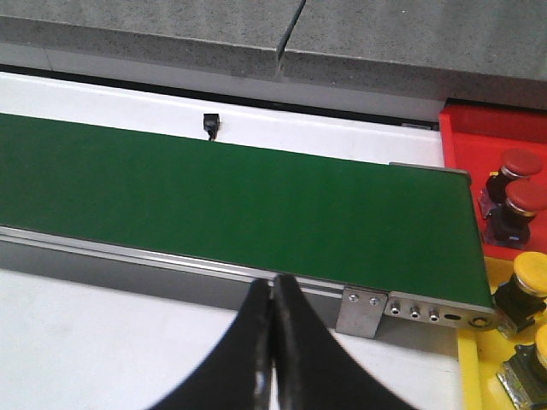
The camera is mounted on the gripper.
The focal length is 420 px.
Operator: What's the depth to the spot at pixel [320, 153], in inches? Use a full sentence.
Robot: Seen from the camera, the spot at pixel [320, 153] lies at a depth of 21.4 inches.
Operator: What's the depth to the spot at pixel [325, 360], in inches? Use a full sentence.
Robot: Seen from the camera, the spot at pixel [325, 360] lies at a depth of 2.9 inches.
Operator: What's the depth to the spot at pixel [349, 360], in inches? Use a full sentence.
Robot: Seen from the camera, the spot at pixel [349, 360] lies at a depth of 2.9 inches.
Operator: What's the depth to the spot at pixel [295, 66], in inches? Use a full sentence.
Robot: Seen from the camera, the spot at pixel [295, 66] lies at a depth of 21.7 inches.
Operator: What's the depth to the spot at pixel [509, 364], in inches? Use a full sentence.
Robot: Seen from the camera, the spot at pixel [509, 364] lies at a depth of 12.8 inches.
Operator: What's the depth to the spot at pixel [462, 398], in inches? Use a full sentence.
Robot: Seen from the camera, the spot at pixel [462, 398] lies at a depth of 12.2 inches.
